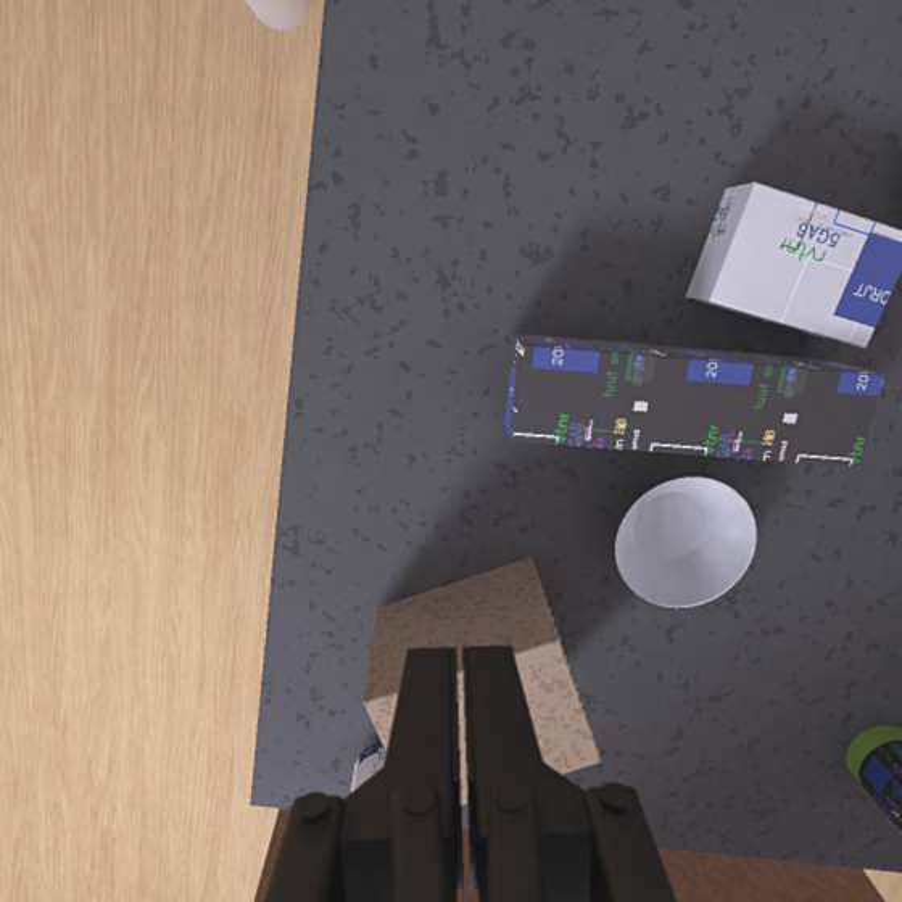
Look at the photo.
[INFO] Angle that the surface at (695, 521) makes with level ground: 0°
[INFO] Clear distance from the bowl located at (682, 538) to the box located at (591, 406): 1.9 cm
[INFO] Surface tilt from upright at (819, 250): 90°
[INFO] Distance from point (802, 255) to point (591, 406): 13.6 cm
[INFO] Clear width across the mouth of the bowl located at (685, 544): 8.4 cm
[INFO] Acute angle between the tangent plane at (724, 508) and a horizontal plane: 56°
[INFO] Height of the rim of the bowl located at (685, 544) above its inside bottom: 2.7 cm
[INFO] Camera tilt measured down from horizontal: 73°
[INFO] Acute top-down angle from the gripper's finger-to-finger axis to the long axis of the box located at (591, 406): 7°
